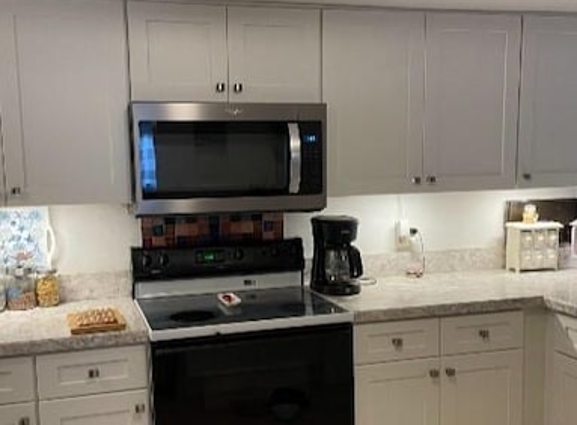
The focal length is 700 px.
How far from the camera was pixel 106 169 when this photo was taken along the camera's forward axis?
2.67 m

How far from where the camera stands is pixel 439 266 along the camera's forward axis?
3418 millimetres

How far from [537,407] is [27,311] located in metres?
2.12

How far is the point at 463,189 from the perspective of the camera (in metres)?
3.17

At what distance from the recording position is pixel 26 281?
277cm

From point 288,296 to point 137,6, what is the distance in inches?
50.0

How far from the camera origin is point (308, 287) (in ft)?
10.1

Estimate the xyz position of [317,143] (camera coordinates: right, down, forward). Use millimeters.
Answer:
(112, -269, 2813)

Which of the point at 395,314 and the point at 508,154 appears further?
the point at 508,154

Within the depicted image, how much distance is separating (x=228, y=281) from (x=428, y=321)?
2.78 feet

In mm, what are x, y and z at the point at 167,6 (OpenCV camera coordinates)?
(-456, -774, 2689)

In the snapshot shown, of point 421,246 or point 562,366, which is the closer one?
point 562,366

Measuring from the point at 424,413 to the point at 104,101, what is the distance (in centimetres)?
173

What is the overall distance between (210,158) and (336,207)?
2.57 ft

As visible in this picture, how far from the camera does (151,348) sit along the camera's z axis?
7.88 feet

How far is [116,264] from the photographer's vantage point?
297 cm

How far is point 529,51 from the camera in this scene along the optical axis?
321cm

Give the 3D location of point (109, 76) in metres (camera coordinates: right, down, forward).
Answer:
(-0.67, -0.51, 2.64)

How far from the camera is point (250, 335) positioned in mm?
2493

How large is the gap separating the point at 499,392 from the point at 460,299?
0.42 metres
